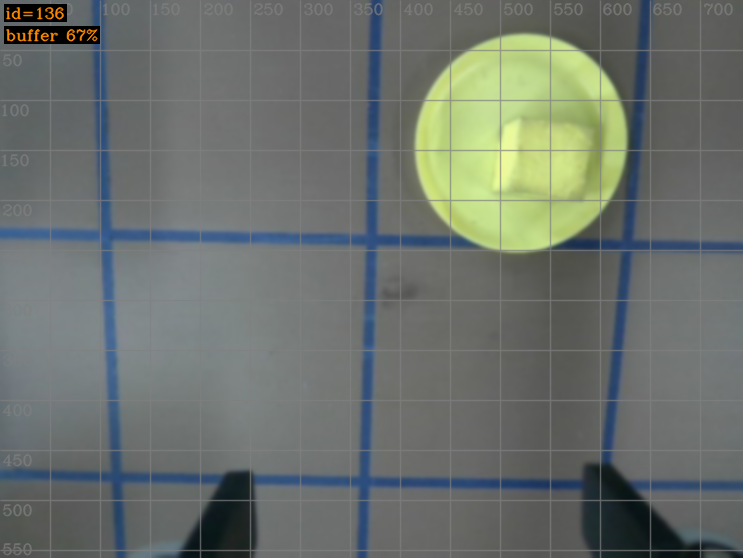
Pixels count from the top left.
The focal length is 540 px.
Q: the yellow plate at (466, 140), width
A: 18.6cm
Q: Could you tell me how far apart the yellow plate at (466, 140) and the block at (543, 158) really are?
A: 8.2cm
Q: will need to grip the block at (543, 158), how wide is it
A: 7.8cm
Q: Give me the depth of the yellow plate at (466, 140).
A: 48.1cm
